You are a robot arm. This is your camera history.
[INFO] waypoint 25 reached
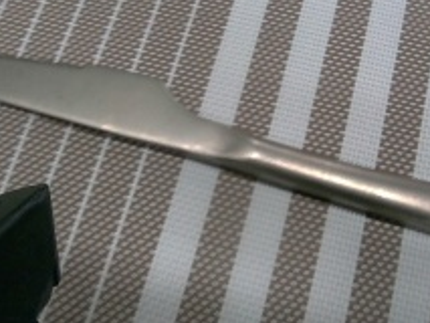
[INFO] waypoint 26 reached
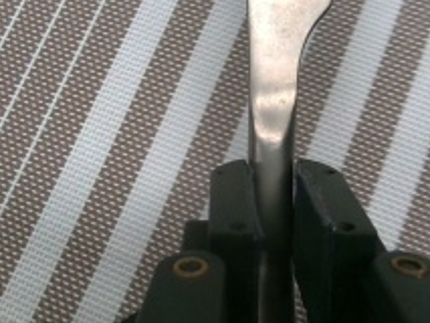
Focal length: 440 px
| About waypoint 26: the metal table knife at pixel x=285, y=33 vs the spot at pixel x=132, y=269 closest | The metal table knife at pixel x=285, y=33 |
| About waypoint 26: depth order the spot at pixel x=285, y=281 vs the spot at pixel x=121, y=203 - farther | The spot at pixel x=121, y=203 |
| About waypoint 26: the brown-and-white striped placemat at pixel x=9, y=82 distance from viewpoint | 143 mm |
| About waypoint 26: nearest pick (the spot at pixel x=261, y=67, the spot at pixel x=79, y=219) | The spot at pixel x=261, y=67 |
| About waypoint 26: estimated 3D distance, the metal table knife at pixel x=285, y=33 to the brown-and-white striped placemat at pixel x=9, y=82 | 93 mm |
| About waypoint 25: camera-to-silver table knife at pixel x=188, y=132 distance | 134 mm |
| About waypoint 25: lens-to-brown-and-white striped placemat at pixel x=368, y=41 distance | 143 mm |
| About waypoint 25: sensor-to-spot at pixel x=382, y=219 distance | 125 mm |
